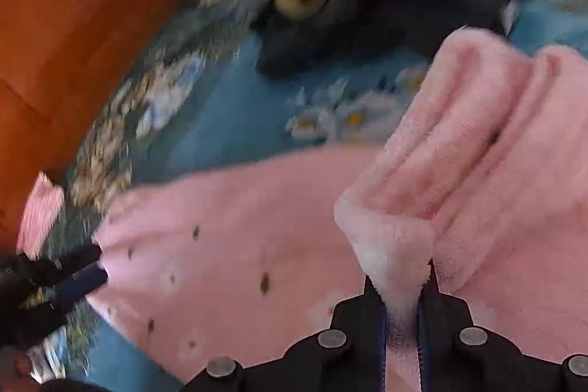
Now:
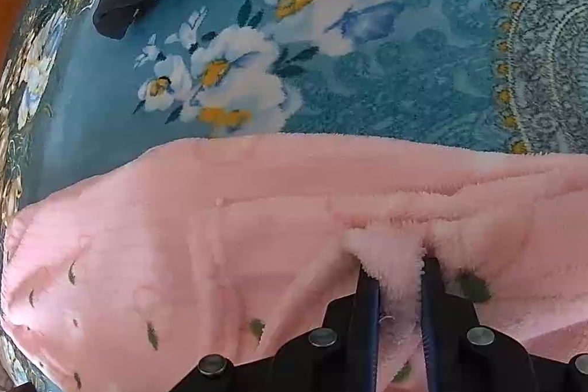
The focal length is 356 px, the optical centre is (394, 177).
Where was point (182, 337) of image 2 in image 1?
[299, 279]
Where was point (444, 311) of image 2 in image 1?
on the gripper
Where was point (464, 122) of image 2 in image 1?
hidden
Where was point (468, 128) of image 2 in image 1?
hidden
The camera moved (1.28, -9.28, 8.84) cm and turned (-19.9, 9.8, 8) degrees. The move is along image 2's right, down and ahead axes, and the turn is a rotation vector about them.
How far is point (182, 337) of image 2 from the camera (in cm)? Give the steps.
Match in image 1: (299, 279)
Lens distortion: too large to triangulate
Estimated depth ~ 16.5 cm
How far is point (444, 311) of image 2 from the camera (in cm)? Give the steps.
Match in image 1: it moves with the camera, so can't triangulate
Estimated depth ~ 8.6 cm
